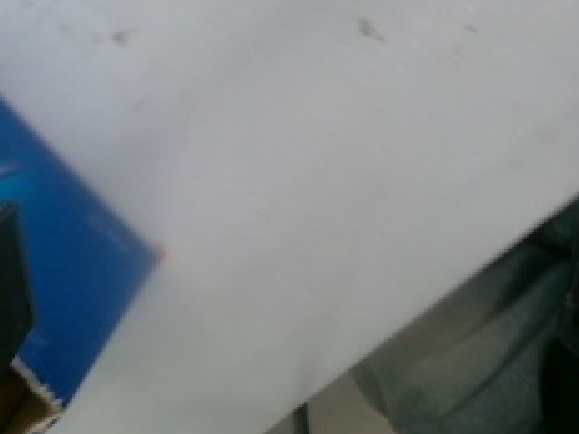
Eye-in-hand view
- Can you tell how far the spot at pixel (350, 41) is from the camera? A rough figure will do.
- Roughly 31 centimetres.
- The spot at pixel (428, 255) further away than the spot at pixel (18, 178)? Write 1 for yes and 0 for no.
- 1
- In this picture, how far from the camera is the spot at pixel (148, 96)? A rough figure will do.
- Depth: 32 centimetres.
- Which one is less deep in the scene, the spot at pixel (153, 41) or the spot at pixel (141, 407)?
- The spot at pixel (153, 41) sits closer.
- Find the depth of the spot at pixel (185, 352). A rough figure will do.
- It's about 36 centimetres away.
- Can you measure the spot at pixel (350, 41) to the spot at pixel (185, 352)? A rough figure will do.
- Close to 23 centimetres.
